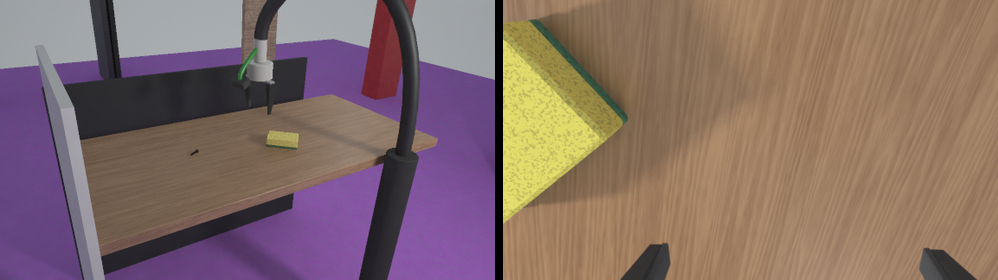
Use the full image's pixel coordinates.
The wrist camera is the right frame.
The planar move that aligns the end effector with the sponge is 10.3 centimetres to the left and 4.1 centimetres up.
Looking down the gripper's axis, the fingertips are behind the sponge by 3.7 centimetres.
